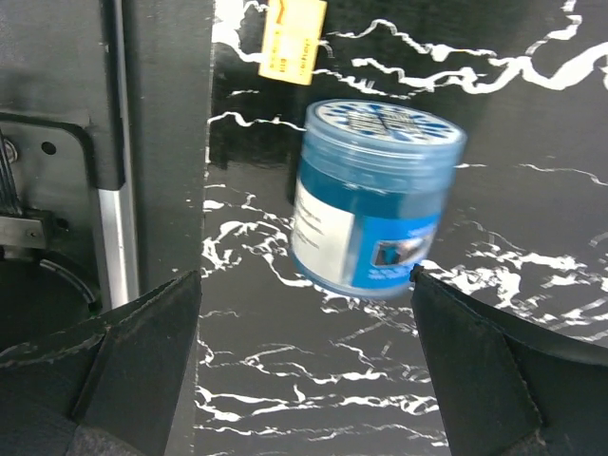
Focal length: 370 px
(1) The spot at pixel (58, 403) is how far from the camera?
Solution: 6.6 cm
(2) Find the depth of the spot at pixel (323, 223).
Solution: 15.2 cm
(3) Which is closest to the camera between the spot at pixel (579, 79) and the spot at pixel (544, 249)?
Solution: the spot at pixel (579, 79)
(4) Guess how far the spot at pixel (223, 145) is from the lens.
Solution: 18.5 cm
(5) The spot at pixel (544, 249) and the spot at pixel (474, 374): distance?
Solution: 18.9 cm
(6) what's the real distance the spot at pixel (58, 403) to the spot at pixel (223, 145)
Solution: 14.0 cm
(7) i need the depth for the spot at pixel (474, 374)
Solution: 9.4 cm
